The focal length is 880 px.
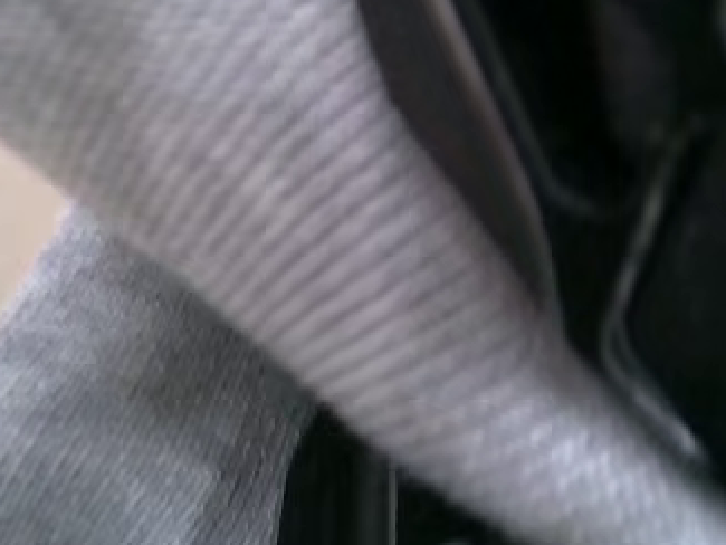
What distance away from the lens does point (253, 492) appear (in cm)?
7.7

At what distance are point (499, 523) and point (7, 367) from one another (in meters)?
0.044

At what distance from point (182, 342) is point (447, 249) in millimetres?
32

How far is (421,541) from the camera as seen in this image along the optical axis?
0.196 ft

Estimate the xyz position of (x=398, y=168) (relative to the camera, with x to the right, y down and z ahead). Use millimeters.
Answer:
(2, -7, 55)

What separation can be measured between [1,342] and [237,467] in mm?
24

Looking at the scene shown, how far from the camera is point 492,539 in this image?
6.1 centimetres

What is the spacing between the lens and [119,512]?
0.074 m

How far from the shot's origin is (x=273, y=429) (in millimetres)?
78

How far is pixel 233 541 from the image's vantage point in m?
0.076

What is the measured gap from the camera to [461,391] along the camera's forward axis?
0.193ft

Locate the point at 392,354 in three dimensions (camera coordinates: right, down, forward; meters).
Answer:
(0.002, 0.005, 0.059)

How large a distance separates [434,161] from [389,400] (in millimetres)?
17

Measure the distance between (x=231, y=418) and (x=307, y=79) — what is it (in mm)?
36

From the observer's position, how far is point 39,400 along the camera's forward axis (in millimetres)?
76

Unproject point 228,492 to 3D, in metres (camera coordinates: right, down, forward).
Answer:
(-0.011, 0.019, 0.077)

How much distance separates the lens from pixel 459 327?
58 millimetres
